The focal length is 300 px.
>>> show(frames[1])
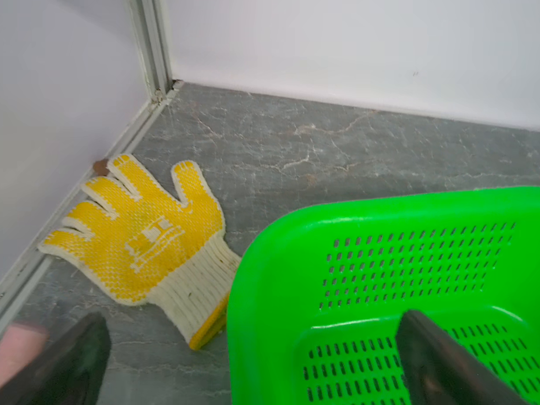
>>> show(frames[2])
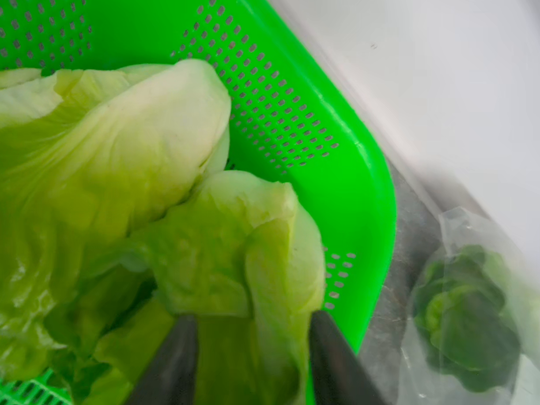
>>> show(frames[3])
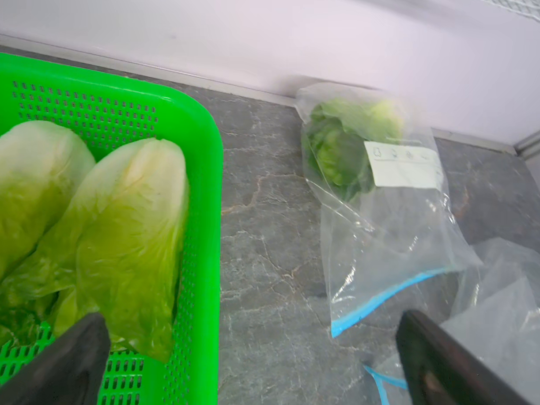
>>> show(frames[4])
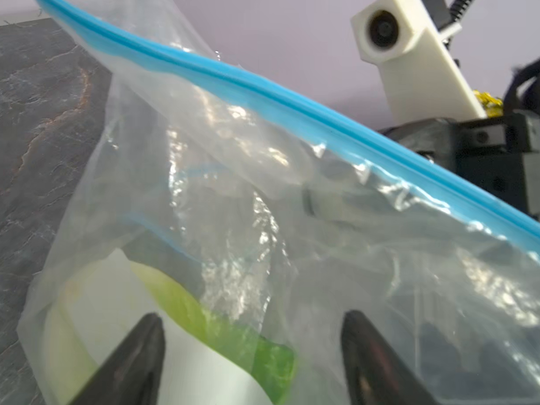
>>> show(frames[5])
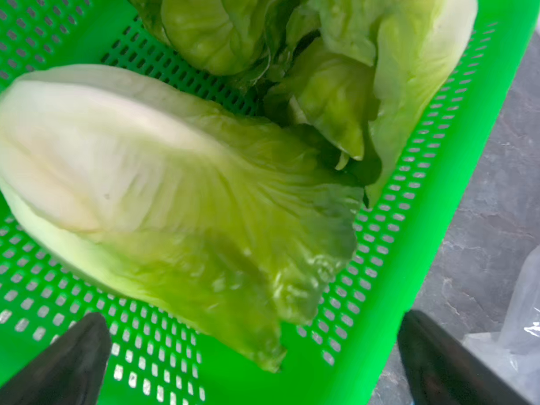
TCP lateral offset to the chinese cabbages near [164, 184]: left: 4 centimetres
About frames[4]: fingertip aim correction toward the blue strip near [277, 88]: right: 1 centimetre and up: 6 centimetres
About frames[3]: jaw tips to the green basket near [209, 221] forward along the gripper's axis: 15 centimetres
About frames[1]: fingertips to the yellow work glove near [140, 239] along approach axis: 16 centimetres
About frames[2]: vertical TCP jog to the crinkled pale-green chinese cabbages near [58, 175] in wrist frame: up: 3 centimetres
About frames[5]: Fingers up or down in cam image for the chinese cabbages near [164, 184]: up
